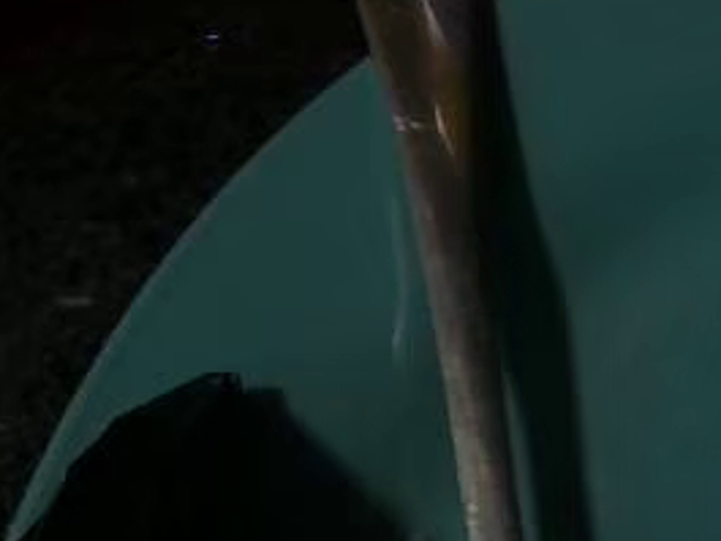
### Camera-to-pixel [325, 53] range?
About 14.8 cm

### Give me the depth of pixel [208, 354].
About 11.3 cm

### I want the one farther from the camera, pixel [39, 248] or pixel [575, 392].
Pixel [39, 248]

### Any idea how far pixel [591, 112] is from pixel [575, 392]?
About 3.2 cm

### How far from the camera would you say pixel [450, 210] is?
About 11.3 cm

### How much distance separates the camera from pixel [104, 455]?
About 9.3 cm

